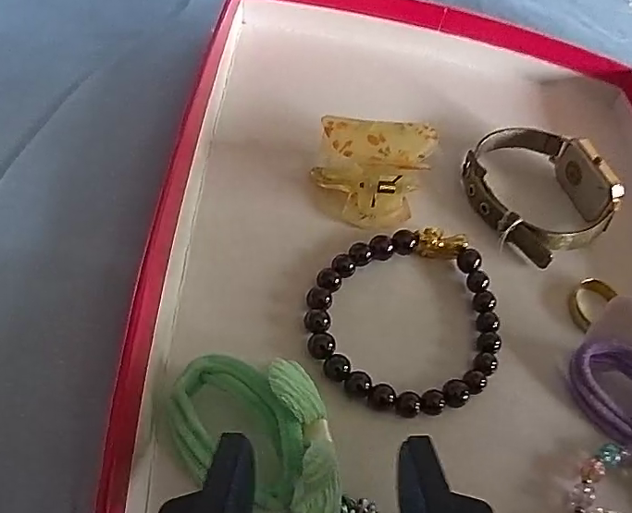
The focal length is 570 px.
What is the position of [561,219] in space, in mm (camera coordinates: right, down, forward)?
(97, -16, 212)

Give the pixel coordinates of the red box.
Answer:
[167, 218]

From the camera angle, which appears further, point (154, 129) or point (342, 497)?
point (154, 129)

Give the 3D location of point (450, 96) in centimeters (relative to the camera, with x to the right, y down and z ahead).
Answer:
(6.0, -7.3, 24.5)

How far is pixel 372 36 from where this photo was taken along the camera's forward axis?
0.257m

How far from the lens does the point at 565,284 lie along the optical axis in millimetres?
193

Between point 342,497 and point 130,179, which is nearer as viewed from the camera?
point 342,497

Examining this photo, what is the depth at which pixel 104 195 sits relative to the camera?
17.4 cm

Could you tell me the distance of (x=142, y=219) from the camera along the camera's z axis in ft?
0.562

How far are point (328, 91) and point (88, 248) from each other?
121mm

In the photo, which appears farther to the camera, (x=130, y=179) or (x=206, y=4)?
(x=206, y=4)

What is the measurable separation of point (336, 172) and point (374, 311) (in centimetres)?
5.0

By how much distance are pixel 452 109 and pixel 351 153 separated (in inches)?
3.18

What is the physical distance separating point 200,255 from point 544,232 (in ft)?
0.394

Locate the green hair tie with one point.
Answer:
(250, 431)

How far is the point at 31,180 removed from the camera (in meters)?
0.171

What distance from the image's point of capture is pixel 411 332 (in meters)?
0.170

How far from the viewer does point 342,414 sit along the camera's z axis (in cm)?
15.1

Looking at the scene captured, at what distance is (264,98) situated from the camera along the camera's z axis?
22.2cm
